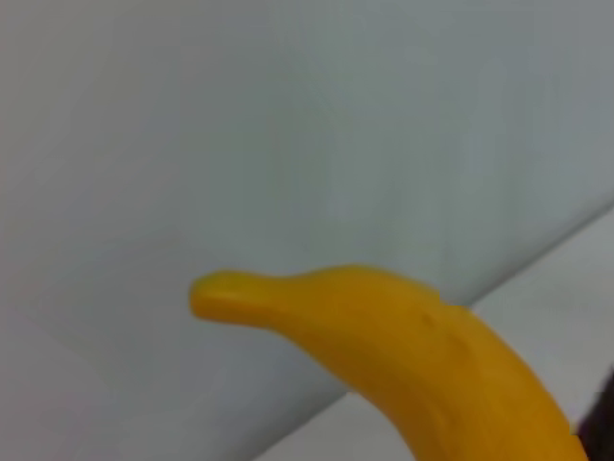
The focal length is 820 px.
**Tell me how far into the scene the surface at <503, 4> sits, measured from the camera. [cm]**
48.9 centimetres

**What's the camera depth reading for the surface at <367, 47> in cm?**
42.3 centimetres

**Find the depth of the surface at <35, 196>. [cm]**
32.8 centimetres

**Which is nearer to the camera, would you say: the surface at <594, 211> or the surface at <363, 248>?**
The surface at <363, 248>

**Could you estimate how far the surface at <494, 196> is from the camera in cm?**
55.5 centimetres

**Under 120 centimetres from the camera, the surface at <582, 262>? Write 1 for yes and 0 for no.**
1

